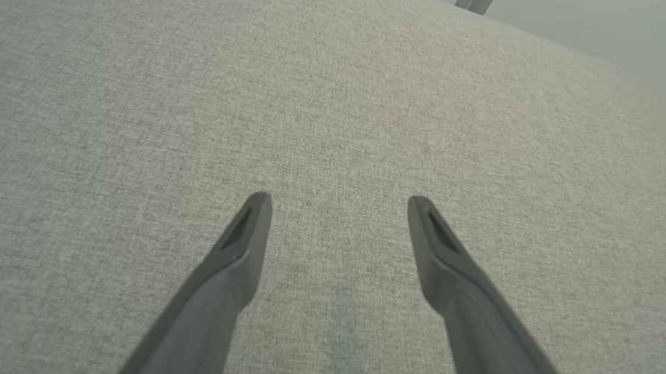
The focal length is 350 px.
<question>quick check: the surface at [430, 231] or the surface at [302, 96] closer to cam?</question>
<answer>surface at [430, 231]</answer>
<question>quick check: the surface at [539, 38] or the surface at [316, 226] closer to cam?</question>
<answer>surface at [316, 226]</answer>
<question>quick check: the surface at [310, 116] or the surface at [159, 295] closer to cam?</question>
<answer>surface at [159, 295]</answer>
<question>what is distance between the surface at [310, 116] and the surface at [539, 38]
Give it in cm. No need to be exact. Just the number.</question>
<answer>28</answer>
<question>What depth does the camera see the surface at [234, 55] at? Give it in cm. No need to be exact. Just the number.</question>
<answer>19</answer>
